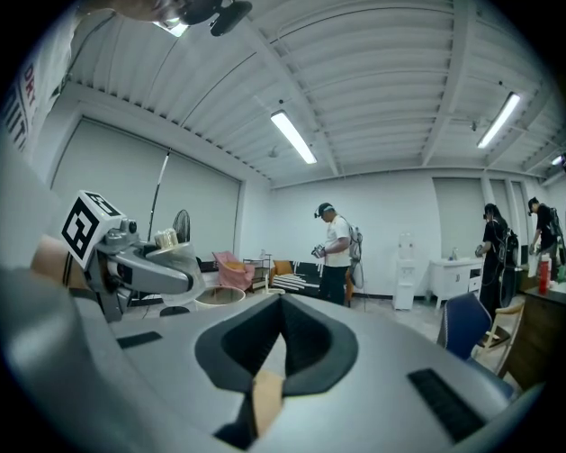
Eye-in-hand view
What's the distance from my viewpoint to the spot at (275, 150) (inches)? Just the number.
84.4
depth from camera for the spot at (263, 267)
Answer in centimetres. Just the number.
349.4
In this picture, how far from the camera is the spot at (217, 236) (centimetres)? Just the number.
280.2
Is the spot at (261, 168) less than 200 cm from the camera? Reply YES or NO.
NO.
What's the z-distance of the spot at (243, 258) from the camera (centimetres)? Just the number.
309.9
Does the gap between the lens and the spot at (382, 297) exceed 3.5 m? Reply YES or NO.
NO.
